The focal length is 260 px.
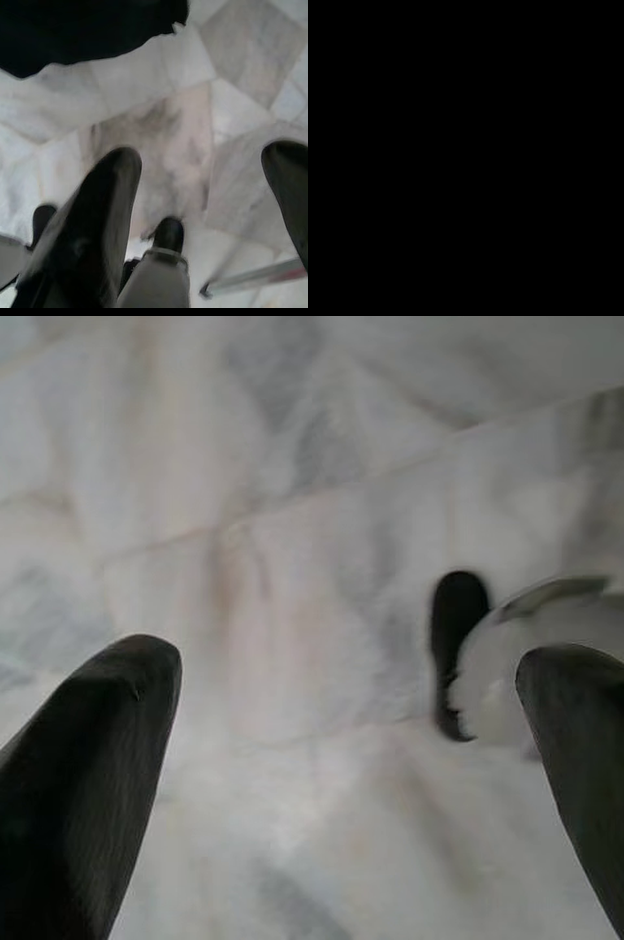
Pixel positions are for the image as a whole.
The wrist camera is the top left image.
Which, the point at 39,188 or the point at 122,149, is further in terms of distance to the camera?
the point at 39,188

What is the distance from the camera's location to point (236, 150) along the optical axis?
25.93 inches

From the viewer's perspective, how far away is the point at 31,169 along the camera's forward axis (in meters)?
0.69

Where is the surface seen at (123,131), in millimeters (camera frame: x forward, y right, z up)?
(682, -79, 59)

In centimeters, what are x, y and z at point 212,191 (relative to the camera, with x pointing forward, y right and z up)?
(64.8, 14.9, -9.3)

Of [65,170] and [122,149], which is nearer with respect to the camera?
[122,149]

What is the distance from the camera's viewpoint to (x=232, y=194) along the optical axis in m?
0.65

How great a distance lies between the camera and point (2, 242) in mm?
394

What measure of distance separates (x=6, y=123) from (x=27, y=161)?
123 millimetres

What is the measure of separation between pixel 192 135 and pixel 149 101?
14.4cm

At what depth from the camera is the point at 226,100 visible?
0.68 m

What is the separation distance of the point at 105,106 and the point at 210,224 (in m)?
0.41

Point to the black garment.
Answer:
(63, 32)

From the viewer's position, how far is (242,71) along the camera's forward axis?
2.245ft

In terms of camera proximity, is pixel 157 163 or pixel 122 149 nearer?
pixel 122 149

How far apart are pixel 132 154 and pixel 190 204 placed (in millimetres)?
570

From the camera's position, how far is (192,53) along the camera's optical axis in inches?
27.43

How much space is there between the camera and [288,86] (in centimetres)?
67.4
